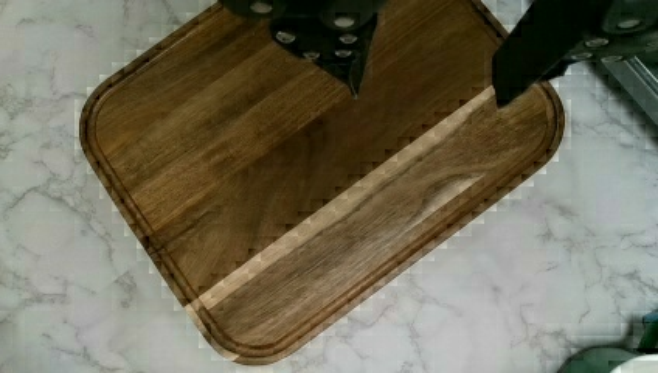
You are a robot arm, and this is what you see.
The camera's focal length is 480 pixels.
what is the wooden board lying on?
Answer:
a white marble-look surface
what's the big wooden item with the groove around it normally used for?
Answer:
it's normally used for cutting and preparing food on.
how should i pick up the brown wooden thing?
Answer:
grip it firmly by the edges
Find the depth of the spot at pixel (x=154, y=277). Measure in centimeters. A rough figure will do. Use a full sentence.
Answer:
By my estimate, the spot at pixel (x=154, y=277) is 45 cm from the camera.
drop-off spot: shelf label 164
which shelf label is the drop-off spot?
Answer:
164
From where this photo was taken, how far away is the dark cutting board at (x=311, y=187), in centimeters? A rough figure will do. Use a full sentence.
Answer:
The z-distance from the camera to the dark cutting board at (x=311, y=187) is 44 cm.
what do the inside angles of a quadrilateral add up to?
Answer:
they add up to 360 degrees.
